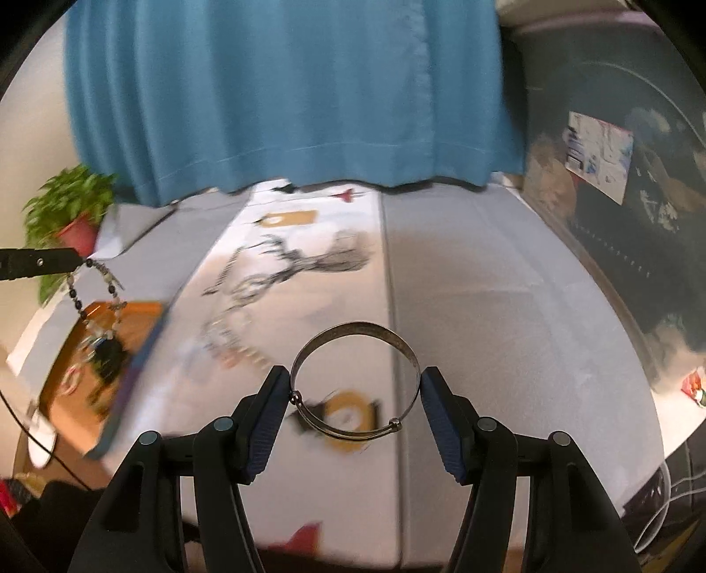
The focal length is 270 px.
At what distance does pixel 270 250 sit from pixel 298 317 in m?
0.168

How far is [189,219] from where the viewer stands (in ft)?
1.897

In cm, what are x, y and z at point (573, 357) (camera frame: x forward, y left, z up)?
(22.8, -24.8, -6.7)

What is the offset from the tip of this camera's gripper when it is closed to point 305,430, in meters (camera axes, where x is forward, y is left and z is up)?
(0.083, 0.043, -0.077)

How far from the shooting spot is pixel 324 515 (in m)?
0.157

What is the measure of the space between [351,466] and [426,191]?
0.561 m

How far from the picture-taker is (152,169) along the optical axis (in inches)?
22.36

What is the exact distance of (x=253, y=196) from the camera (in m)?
0.612

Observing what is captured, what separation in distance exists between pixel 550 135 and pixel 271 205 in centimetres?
61.7

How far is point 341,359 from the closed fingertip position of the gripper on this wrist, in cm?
14.0

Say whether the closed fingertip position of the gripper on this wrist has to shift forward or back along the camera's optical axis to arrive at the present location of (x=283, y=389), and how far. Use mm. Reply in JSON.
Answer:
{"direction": "back", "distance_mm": 22}

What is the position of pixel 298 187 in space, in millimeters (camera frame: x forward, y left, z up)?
(625, 137, 273)

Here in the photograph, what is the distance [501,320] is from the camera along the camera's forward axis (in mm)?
283

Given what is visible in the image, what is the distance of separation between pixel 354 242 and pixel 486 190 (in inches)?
15.68

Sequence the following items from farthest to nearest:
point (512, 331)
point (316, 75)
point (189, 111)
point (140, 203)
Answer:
point (140, 203) → point (189, 111) → point (316, 75) → point (512, 331)

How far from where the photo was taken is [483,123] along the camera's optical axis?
0.427m

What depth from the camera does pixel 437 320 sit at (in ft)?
0.964

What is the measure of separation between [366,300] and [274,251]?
18.7 cm

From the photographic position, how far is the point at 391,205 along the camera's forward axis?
518mm

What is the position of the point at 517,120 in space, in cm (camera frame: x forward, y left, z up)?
(44.9, -38.4, 41.6)

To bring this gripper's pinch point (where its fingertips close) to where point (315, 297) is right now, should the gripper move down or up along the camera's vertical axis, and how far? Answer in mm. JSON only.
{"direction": "up", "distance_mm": 38}

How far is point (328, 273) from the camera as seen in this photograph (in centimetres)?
36.8

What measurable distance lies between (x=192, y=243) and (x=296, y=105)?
35.5 cm

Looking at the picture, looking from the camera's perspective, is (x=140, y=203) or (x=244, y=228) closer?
(x=244, y=228)

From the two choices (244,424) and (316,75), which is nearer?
(244,424)

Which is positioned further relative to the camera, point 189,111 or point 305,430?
point 189,111

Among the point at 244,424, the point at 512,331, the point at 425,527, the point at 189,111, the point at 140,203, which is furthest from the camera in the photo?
the point at 140,203
